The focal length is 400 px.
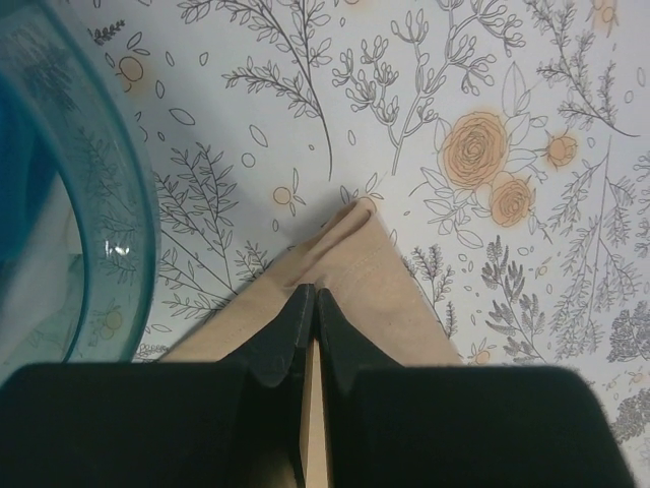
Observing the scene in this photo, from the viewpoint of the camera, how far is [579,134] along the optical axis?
0.719 ft

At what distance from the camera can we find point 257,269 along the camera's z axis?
19.5 centimetres

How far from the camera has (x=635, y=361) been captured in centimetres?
30.8

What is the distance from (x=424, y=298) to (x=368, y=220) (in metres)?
0.065

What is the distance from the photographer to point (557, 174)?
22.5 centimetres

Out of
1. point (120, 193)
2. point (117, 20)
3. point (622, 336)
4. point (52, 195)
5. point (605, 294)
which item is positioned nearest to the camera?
point (120, 193)

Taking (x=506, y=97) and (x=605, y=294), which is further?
(x=605, y=294)

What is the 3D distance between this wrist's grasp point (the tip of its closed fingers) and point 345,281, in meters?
0.051

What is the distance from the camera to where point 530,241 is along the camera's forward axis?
0.236m

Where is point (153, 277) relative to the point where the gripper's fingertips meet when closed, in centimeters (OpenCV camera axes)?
(-4.1, -1.0, -4.7)

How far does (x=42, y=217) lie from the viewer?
0.122 metres

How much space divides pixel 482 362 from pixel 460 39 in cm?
19.4

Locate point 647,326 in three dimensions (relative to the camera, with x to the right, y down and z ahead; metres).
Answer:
(0.250, 0.060, 0.297)

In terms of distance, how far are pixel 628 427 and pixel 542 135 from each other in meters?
0.288

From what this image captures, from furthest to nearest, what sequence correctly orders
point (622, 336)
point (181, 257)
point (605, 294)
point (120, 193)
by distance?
point (622, 336), point (605, 294), point (181, 257), point (120, 193)

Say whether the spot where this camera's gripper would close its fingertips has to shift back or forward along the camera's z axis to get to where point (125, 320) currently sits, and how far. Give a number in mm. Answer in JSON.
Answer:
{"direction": "back", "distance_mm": 46}

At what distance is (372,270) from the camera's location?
0.668ft

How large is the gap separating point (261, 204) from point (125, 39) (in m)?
0.083

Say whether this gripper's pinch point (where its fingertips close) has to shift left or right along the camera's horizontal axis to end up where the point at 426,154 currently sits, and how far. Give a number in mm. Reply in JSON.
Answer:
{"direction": "right", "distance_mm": 56}

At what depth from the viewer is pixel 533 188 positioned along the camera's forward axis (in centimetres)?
22.4

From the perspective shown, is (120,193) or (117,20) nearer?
(120,193)

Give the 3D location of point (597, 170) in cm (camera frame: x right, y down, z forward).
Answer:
(16.5, -4.5, 23.1)

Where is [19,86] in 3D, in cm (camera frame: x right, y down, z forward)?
(-6.3, -3.4, 8.4)

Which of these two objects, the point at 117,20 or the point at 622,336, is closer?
the point at 117,20

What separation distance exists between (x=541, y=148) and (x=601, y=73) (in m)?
0.048

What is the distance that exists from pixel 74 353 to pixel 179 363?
87mm

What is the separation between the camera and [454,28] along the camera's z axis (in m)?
0.180
